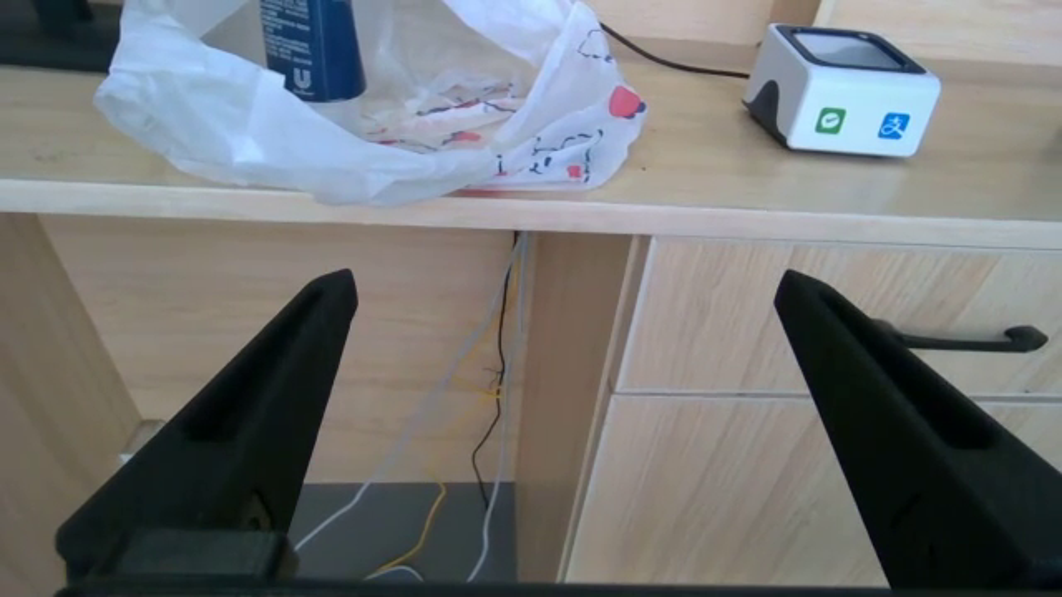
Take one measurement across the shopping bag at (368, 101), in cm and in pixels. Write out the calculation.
Real size ≈ 29.2 cm
Endpoints: (95, 101), (644, 101)
Size in the image = 644 - 95 = 549 px
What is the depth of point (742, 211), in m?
0.309
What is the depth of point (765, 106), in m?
0.424
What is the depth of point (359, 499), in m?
1.157
